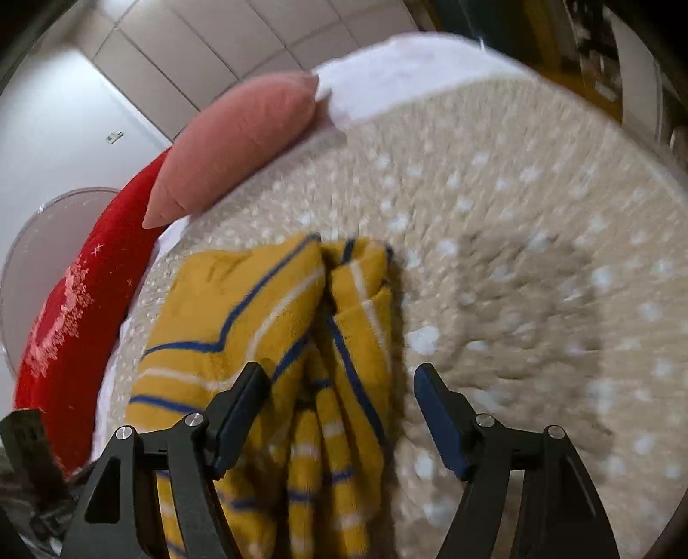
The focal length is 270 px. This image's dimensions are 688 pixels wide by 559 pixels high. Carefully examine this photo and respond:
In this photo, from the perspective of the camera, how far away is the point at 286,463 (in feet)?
0.309

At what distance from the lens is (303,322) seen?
12.2 centimetres

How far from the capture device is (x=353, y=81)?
48.6 centimetres

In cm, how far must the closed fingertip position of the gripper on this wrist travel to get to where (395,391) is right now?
3.1

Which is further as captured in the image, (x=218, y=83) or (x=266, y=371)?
(x=218, y=83)

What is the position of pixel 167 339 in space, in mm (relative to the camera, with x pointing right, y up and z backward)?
(-118, -30, -152)

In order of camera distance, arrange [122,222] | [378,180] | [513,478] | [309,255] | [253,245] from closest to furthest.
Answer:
[513,478], [309,255], [378,180], [253,245], [122,222]

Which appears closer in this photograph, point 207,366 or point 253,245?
point 207,366

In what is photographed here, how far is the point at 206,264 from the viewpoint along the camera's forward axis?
23.0cm

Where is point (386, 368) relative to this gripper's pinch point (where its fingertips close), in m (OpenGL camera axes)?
(0.021, 0.002, 0.009)

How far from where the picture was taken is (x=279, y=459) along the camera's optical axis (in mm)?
93

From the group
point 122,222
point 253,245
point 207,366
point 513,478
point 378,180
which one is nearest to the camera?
point 513,478

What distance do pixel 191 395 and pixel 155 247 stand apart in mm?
683

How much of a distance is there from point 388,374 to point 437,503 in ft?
0.232

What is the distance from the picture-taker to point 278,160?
0.379 metres

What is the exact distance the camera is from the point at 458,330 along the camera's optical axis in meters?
0.127

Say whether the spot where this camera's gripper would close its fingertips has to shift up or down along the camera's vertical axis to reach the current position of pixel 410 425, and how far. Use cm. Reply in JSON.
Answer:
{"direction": "down", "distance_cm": 2.7}

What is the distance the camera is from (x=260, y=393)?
4.00 inches

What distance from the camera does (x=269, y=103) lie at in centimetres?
28.6

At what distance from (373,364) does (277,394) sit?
4.5 centimetres

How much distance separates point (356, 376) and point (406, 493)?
6.6 cm

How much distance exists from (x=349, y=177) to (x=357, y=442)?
23.4cm

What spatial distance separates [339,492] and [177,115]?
8.180 feet

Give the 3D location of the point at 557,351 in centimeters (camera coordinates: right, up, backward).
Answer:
(10.4, -2.7, -9.1)

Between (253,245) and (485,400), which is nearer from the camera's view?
(485,400)

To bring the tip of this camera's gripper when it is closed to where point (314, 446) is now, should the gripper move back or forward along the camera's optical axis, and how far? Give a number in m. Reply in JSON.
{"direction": "back", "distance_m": 0.032}

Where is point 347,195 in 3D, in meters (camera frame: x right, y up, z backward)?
(0.007, 0.094, -0.234)
